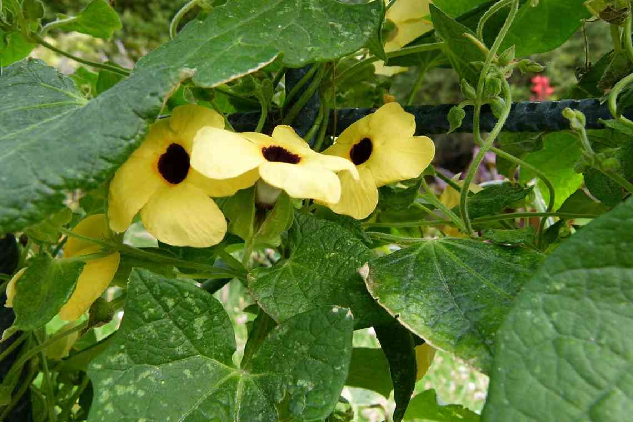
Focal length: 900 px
* **larger camera distance the horizontal metal rod or the yellow flower at [271, 161]:** The horizontal metal rod.
* **the yellow flower at [271, 161] estimated length:** 1.5 inches.
* **deeper of the vine stem at [79, 59] and the green leaf at [452, 291]:** The vine stem.
